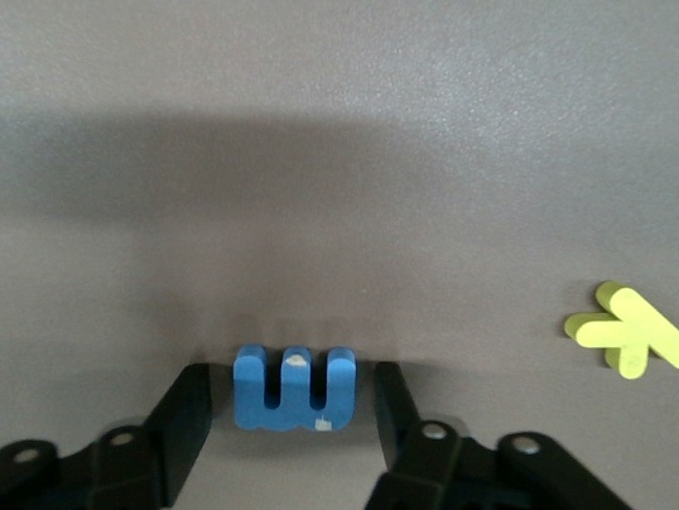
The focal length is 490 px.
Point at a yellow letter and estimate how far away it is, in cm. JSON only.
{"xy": [631, 330], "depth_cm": 14.1}
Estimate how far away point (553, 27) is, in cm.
13.5
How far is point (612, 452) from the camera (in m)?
0.154
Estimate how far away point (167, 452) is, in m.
0.118
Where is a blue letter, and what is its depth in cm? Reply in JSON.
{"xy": [293, 388], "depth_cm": 14.4}
